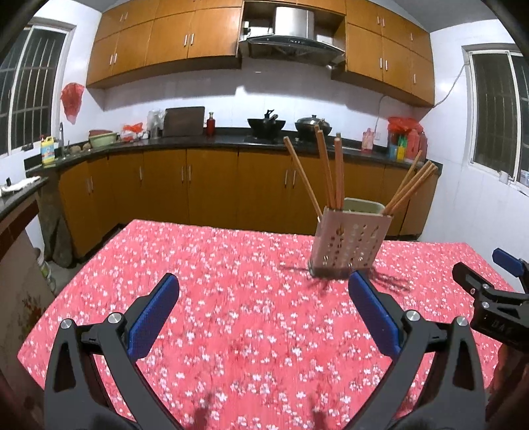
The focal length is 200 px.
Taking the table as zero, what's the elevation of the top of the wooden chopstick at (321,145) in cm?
25.4
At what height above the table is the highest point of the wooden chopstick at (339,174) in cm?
25.0
